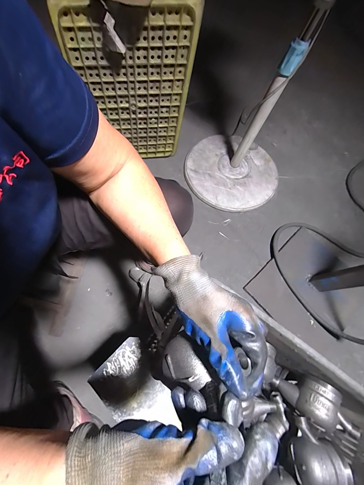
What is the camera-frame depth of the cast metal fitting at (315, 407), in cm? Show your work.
Edge pixels: (274, 378), (358, 438)
True size across the view ≈ 23.3 cm
Apparent size = √((358 - 274)² + (438 - 378)²) = 103 px
Focal length ≈ 210 px
Distance from the camera = focal length × true size / apparent size = 210 × 23.3 / 103 = 47.5 cm
